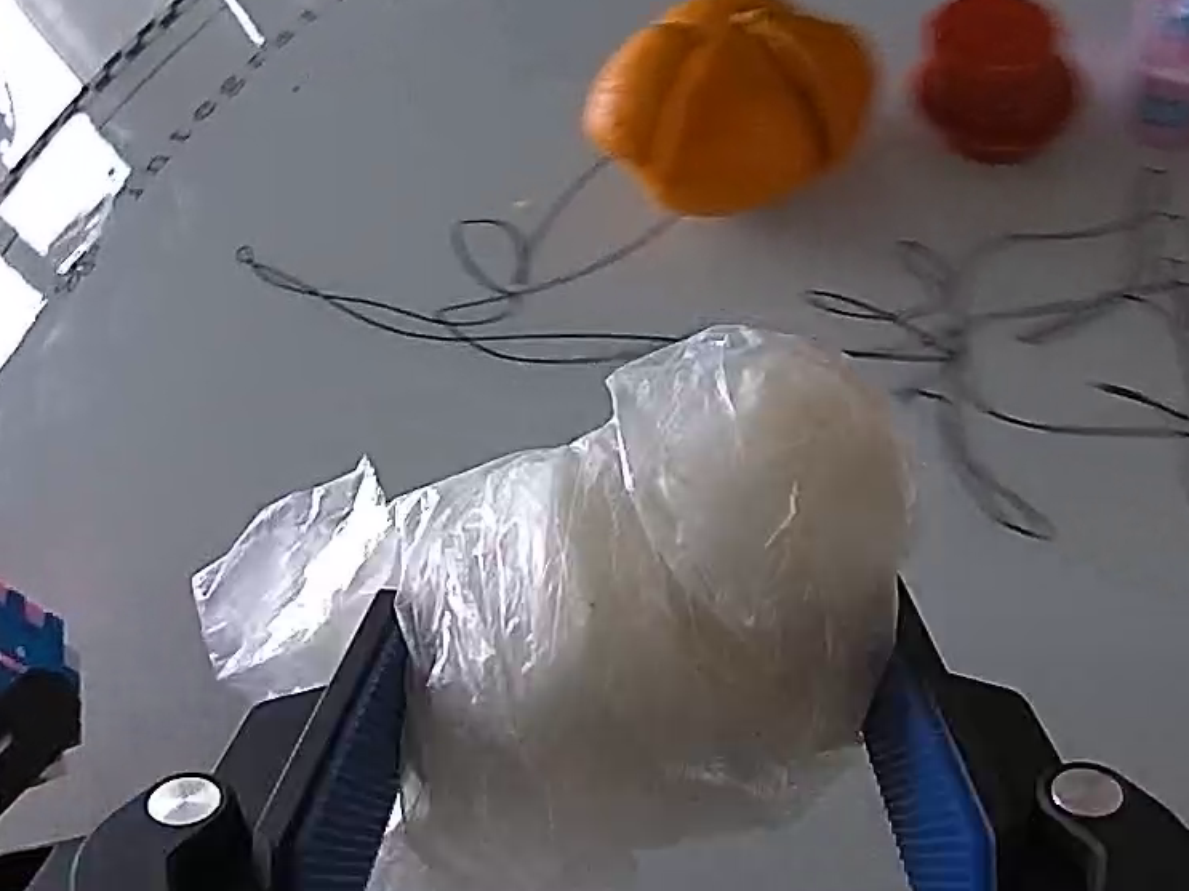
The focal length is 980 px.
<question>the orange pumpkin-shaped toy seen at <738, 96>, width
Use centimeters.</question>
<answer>approximately 5.4 centimeters</answer>
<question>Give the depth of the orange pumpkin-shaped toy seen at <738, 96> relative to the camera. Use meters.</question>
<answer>approximately 0.217 meters</answer>
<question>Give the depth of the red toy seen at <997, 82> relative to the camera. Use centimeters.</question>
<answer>approximately 21.3 centimeters</answer>
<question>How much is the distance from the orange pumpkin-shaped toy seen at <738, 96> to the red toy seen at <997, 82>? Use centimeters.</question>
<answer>approximately 6.2 centimeters</answer>
